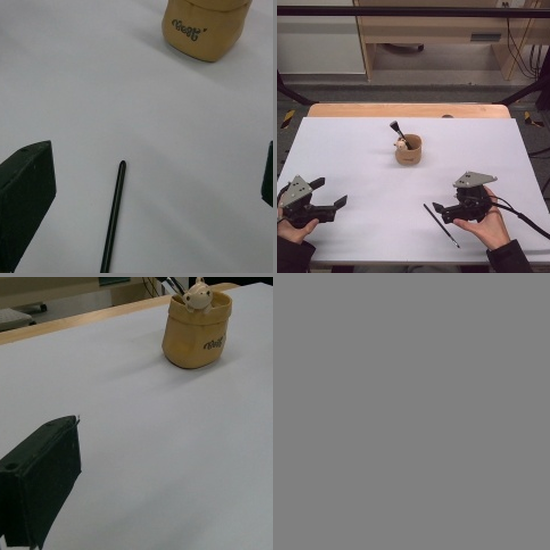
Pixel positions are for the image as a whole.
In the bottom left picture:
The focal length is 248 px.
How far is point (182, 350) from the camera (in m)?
0.308
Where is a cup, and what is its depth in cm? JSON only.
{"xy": [196, 331], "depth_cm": 29.0}
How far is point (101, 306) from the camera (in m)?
2.158
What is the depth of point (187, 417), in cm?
25.8
